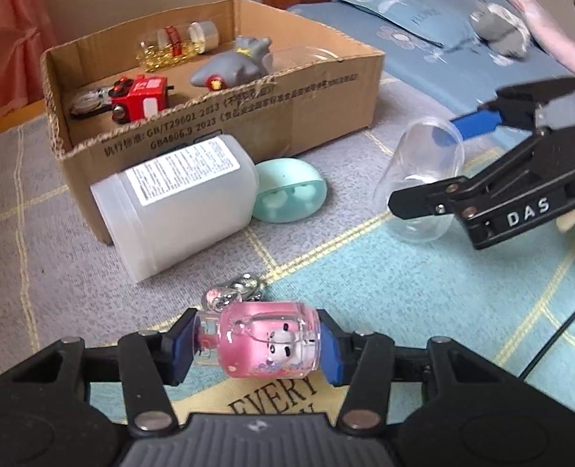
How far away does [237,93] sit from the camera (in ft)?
0.653

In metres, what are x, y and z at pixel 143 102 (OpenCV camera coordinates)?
(-0.111, -0.104, 0.249)

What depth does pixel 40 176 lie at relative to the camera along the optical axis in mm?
251

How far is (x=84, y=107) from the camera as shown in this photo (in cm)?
27.6

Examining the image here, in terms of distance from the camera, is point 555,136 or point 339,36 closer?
point 555,136

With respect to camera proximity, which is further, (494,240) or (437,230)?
(437,230)

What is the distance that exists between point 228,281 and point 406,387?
0.117 metres

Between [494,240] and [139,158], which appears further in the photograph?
[139,158]

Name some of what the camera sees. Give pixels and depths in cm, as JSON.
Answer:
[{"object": "pink keychain bottle", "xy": [261, 343], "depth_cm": 12.6}]

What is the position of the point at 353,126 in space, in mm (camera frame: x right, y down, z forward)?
(58, -92, 293)

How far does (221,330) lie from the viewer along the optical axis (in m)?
0.128

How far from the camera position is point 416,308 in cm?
20.0

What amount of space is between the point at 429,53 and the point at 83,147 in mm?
887

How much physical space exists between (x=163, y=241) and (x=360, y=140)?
20.3 centimetres

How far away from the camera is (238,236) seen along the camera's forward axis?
0.227 m

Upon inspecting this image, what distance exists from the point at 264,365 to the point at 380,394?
0.065m

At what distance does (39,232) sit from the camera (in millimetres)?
214

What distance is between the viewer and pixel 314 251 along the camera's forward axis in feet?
0.734
